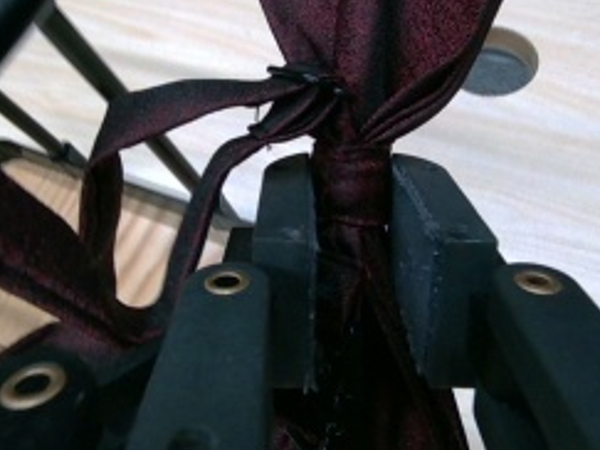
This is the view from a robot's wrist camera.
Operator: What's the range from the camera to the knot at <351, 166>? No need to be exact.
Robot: The distance from the camera to the knot at <351, 166> is 10 cm.
